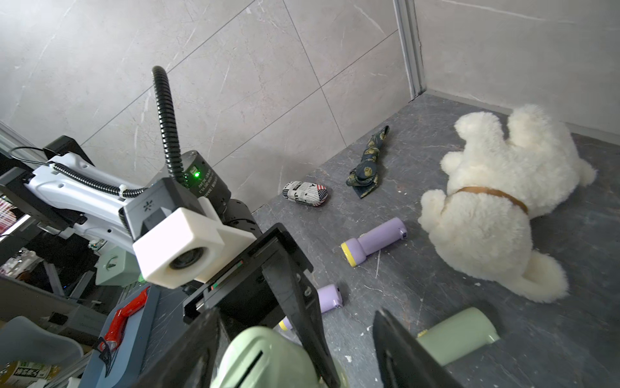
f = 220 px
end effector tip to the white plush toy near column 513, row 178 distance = 0.351 metres
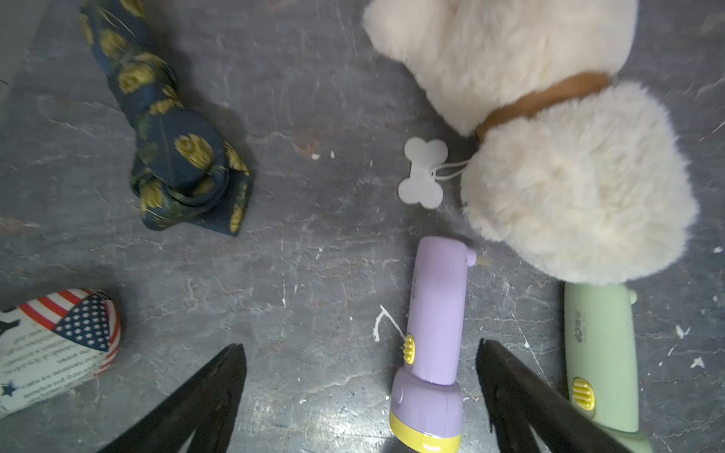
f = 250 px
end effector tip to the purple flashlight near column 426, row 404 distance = 0.093 metres
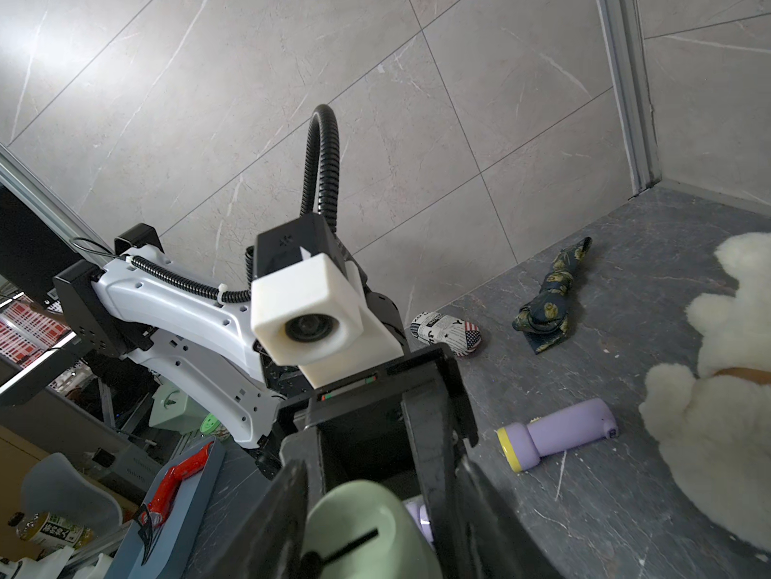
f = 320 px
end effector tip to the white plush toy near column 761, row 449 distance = 0.282 metres
